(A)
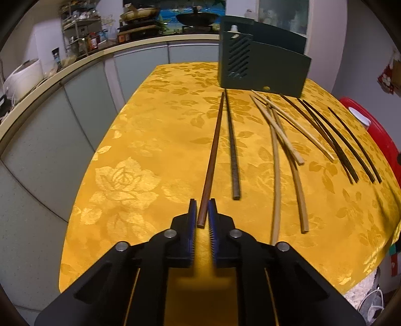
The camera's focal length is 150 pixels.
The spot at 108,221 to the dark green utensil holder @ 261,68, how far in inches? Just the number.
13.9
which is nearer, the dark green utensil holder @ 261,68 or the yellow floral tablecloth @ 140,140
yellow floral tablecloth
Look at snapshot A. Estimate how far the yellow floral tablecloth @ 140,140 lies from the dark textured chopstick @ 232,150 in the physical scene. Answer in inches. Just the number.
4.5
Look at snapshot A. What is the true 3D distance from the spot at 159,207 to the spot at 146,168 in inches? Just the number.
1.9
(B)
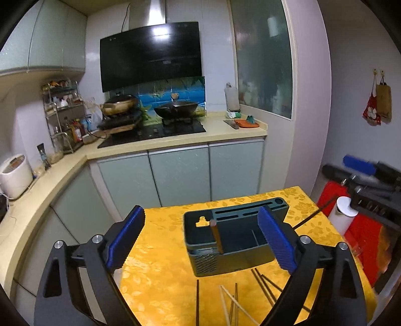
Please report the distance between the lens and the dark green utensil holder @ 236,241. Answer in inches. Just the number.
11.7
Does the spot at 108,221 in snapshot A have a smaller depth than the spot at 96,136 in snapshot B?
yes
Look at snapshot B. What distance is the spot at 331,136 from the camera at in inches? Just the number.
59.6
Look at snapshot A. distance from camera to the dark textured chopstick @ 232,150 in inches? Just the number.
6.7
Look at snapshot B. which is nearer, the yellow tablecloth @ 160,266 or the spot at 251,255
spot at 251,255
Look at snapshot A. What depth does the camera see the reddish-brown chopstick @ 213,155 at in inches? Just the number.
6.6
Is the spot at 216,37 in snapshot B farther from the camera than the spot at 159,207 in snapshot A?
yes
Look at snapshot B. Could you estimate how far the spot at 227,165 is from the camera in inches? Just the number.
39.5
